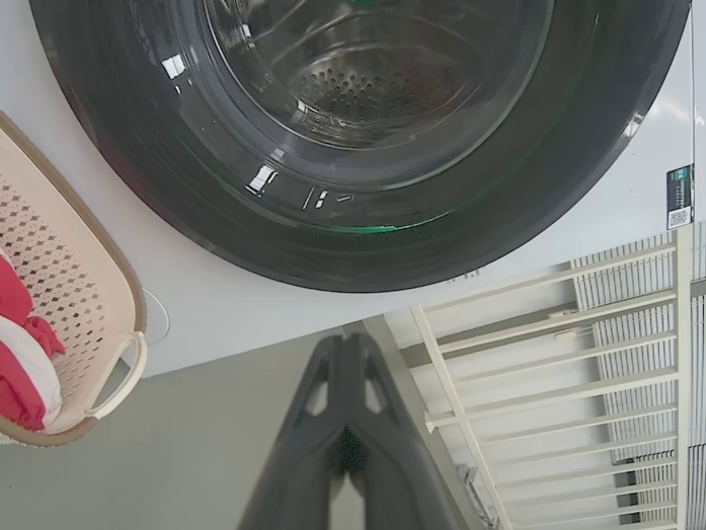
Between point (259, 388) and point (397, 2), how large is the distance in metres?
0.733

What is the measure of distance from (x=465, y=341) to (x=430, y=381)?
9.90 inches

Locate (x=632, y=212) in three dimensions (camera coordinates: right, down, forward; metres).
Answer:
(0.257, -0.048, 0.456)

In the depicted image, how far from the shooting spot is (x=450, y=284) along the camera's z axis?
0.518 metres

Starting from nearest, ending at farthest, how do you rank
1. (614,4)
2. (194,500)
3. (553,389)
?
1. (614,4)
2. (194,500)
3. (553,389)

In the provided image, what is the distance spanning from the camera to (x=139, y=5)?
0.361 m

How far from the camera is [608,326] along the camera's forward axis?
5.422ft

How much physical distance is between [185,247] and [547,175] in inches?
13.63

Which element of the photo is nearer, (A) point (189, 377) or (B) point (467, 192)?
(B) point (467, 192)

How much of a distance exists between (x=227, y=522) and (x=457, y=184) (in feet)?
1.973

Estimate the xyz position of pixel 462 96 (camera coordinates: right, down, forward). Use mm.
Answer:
(90, -137, 409)

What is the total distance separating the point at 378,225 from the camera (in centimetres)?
44.7

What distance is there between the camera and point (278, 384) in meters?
1.004

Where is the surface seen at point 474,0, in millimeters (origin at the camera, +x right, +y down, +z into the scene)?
(91, -197, 370)

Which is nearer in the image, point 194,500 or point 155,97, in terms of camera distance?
point 155,97

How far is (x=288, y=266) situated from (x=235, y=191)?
0.273 ft

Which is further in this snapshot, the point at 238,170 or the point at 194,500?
the point at 194,500

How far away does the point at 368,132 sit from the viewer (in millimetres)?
449

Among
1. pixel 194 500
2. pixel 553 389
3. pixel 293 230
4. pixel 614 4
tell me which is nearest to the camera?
pixel 614 4

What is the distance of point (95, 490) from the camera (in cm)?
52.9

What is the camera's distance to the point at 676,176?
435 millimetres

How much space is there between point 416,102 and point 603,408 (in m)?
1.771

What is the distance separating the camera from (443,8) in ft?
1.249
